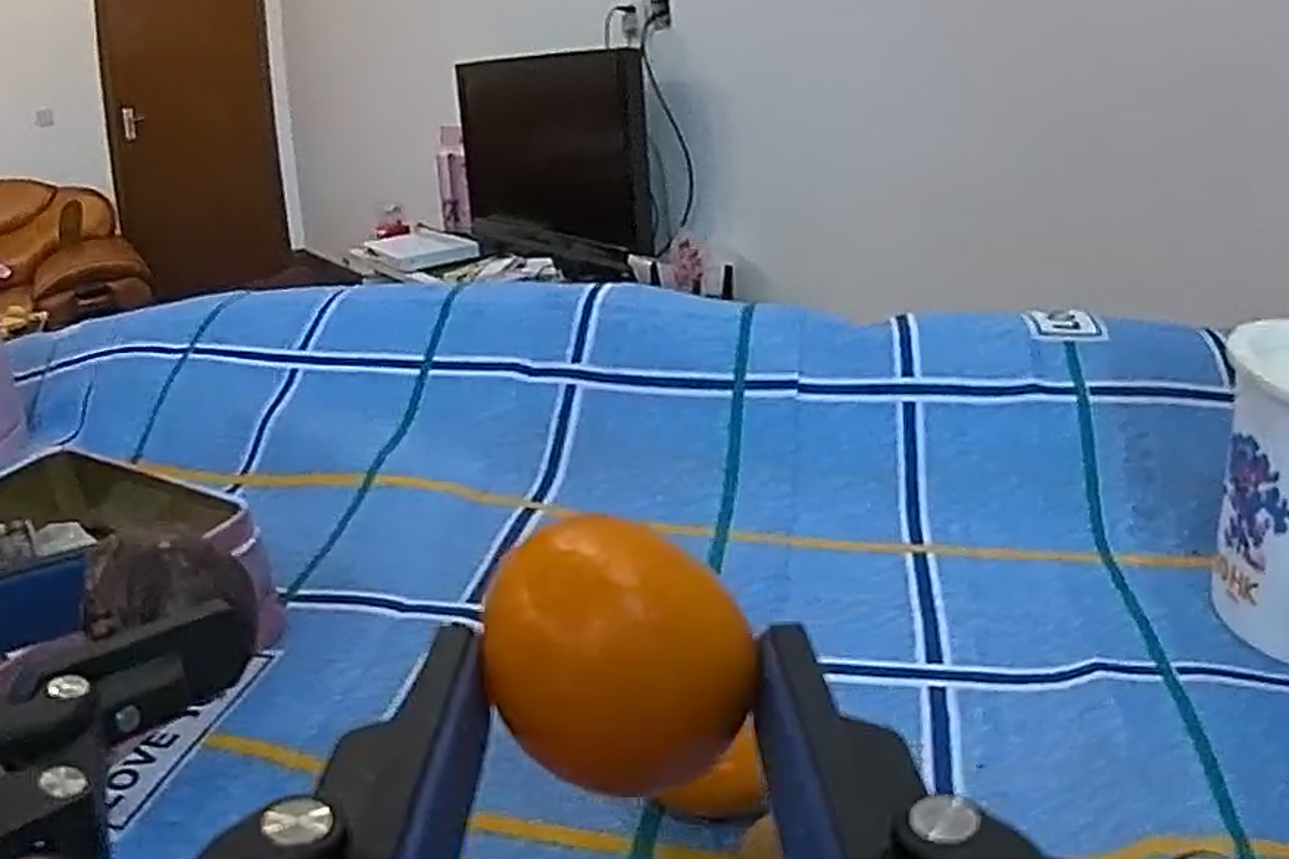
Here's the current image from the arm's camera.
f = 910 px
to get centred horizontally in the frame, the cloth near x=979, y=503 needs to go left.
To reach the cloth near x=979, y=503, the smooth round orange near x=620, y=655 would have to move horizontally in the image, toward the right.
the smooth round orange near x=620, y=655 is the destination; in depth from the camera, the cloth near x=979, y=503 goes closer
